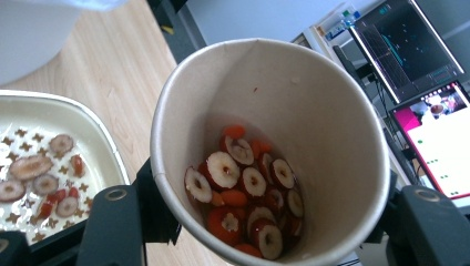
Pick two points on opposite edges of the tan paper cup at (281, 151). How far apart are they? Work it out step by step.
Physical span: about 7.2 cm
Edge pixels: (151, 151), (386, 151)
Span in the image = 386 - 151 = 235 px
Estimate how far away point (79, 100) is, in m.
0.34
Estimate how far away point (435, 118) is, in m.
1.38
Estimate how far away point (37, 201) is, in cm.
17.4
